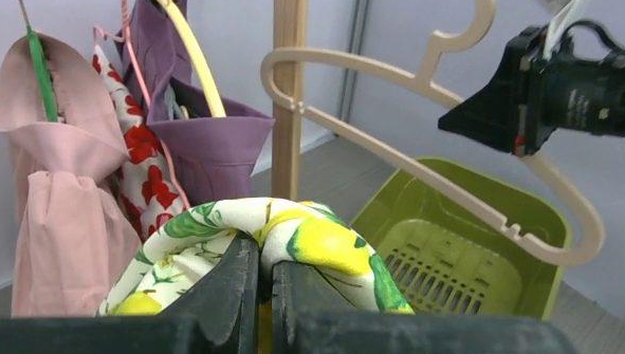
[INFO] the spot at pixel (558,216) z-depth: 75 cm
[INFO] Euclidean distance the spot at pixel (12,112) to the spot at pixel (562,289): 90 cm
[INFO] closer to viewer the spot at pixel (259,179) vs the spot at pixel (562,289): the spot at pixel (562,289)
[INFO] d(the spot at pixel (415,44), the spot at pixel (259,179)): 43 cm
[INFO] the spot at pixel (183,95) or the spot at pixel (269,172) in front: the spot at pixel (183,95)
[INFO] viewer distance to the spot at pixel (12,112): 40 cm
